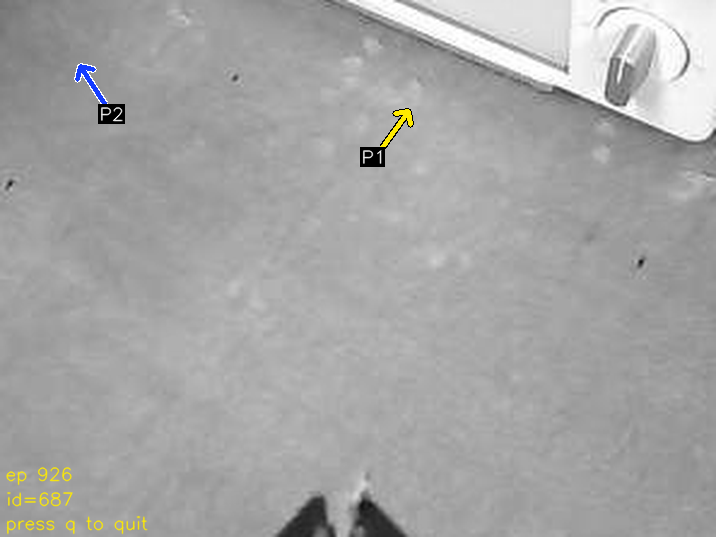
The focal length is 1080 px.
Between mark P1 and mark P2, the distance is 173 millimetres.
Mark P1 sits 517 millimetres from the camera.
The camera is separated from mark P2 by 559 millimetres.
